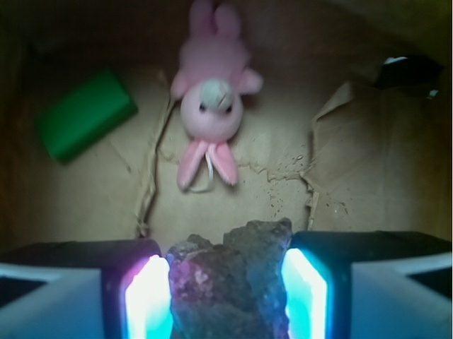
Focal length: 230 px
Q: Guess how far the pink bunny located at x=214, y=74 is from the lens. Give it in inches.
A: approx. 5.3 inches
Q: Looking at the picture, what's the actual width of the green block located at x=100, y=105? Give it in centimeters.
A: approx. 3.6 centimeters
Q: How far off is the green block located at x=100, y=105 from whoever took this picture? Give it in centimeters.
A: approx. 14.8 centimeters
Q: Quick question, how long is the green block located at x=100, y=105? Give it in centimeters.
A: approx. 6.4 centimeters
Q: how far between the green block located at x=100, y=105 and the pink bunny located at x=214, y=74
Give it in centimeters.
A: approx. 7.7 centimeters
